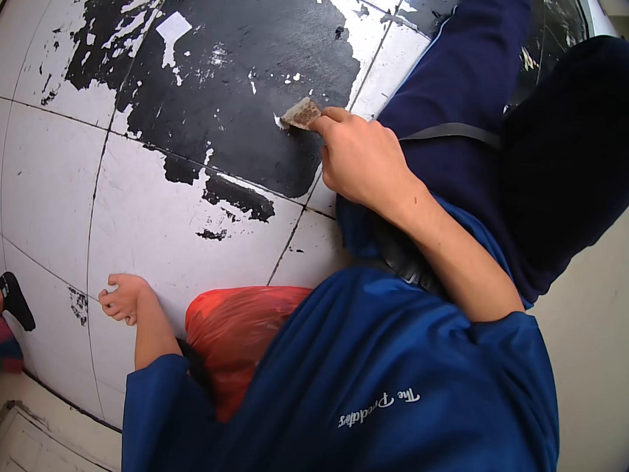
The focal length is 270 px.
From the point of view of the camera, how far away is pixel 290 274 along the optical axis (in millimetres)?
509

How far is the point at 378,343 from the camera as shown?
0.698 ft

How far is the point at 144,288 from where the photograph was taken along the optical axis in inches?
17.71

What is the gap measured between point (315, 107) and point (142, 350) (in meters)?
0.445

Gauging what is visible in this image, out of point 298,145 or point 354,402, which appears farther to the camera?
point 298,145

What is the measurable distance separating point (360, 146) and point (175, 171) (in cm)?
33.2

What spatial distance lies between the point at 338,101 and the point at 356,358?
0.384 m

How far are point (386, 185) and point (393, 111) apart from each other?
0.195 metres

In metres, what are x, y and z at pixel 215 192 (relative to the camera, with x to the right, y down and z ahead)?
(-0.169, -0.075, 0.435)

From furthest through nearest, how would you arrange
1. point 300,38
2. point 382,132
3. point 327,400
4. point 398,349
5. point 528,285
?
point 300,38 > point 528,285 > point 382,132 > point 398,349 > point 327,400

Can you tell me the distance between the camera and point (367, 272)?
0.297m

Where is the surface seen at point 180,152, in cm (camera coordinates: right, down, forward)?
(-22.6, -14.4, 40.0)

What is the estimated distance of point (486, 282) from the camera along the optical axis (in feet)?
0.821

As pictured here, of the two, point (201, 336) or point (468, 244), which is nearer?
point (468, 244)

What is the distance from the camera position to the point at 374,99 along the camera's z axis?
413 mm

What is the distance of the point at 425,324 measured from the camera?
244 mm

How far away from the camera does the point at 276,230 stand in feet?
1.561

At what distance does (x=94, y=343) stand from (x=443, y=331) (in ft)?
2.835

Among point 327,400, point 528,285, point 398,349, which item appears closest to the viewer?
point 327,400

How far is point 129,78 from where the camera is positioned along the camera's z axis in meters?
0.335

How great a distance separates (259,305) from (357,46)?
1.550 ft

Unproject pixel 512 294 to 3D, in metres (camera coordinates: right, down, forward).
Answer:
(0.245, 0.071, 0.257)

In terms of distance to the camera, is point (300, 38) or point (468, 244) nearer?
point (468, 244)
